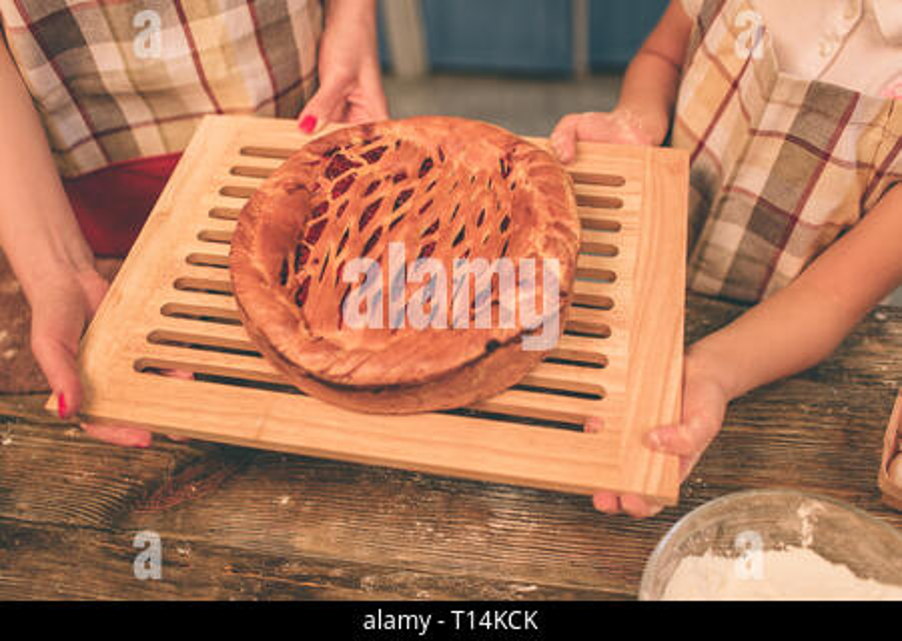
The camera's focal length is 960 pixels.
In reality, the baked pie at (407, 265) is 23.2 centimetres wide.
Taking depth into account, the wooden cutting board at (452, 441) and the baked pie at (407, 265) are 12.5 centimetres apart.
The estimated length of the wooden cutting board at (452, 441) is 39.0 centimetres.
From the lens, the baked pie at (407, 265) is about 63.9 centimetres away.
